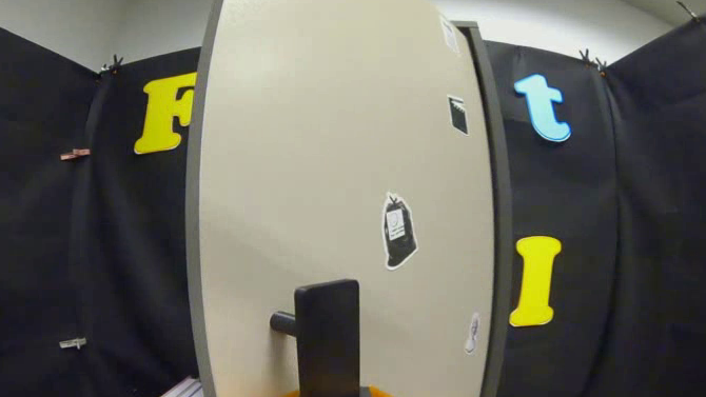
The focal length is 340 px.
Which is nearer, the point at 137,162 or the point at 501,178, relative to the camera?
the point at 501,178

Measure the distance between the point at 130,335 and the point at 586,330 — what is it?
56.00 inches

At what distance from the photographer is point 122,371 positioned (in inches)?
29.38

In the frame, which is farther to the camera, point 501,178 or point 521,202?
point 521,202

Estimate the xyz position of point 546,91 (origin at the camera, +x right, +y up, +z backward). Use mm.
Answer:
(627, 425, -957)

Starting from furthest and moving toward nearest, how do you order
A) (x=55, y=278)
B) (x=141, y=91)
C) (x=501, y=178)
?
(x=141, y=91) > (x=55, y=278) > (x=501, y=178)

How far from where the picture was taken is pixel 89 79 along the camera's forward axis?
921mm

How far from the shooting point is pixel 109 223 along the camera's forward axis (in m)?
0.84

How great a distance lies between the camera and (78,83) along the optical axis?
2.856ft

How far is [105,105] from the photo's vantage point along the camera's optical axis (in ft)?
3.08

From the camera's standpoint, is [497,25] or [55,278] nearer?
[55,278]

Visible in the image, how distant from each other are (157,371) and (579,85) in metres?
1.73

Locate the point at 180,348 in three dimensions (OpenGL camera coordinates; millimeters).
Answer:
(-493, -475, -806)

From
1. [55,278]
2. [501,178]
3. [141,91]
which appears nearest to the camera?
[501,178]

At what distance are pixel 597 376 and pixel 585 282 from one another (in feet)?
1.32

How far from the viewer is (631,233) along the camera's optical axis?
2.755 feet

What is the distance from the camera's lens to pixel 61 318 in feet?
2.22

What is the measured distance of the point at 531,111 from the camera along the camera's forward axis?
3.122 ft

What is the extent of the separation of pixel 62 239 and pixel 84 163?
0.29 m

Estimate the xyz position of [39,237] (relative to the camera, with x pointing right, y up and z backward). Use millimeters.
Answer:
(-893, -84, -679)

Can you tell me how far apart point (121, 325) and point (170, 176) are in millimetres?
542

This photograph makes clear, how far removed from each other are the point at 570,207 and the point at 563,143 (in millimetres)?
230

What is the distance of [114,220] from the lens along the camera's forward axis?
84.6 centimetres
